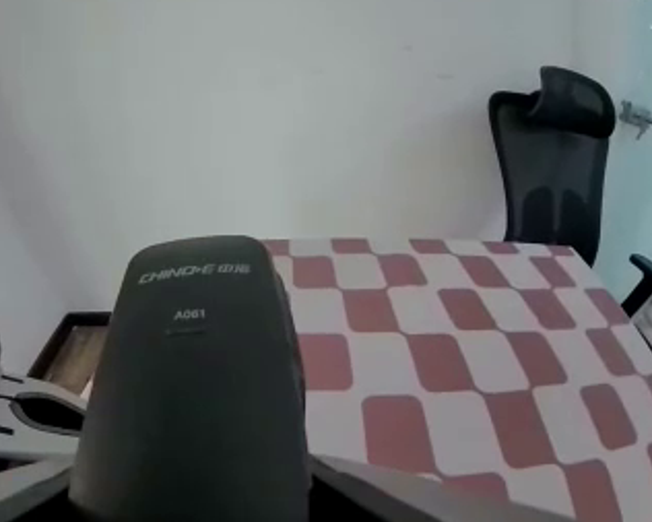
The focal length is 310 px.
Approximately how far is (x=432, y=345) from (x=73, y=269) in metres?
1.437

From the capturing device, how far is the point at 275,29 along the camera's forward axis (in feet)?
2.665

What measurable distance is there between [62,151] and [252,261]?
1.212m

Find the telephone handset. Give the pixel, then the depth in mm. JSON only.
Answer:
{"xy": [194, 393], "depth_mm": 66}

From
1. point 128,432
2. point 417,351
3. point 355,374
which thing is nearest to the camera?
point 128,432

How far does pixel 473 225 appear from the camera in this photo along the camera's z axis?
1.258 m

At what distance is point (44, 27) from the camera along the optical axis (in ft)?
1.972

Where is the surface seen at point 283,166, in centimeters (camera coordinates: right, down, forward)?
(-12.7, -31.6, 103.8)

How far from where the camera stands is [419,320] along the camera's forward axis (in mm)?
426

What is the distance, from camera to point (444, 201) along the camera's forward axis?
1.189 metres

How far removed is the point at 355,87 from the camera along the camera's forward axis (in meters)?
0.942

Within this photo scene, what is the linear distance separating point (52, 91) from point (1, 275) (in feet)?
2.499

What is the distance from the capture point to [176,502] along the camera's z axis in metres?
0.050

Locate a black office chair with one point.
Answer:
[549,153]

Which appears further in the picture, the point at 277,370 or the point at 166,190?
the point at 166,190

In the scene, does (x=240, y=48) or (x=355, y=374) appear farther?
(x=240, y=48)

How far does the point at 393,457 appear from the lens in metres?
0.272

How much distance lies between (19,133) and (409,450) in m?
1.412

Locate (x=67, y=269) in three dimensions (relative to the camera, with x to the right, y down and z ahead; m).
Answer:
(-1.154, 0.010, 1.087)
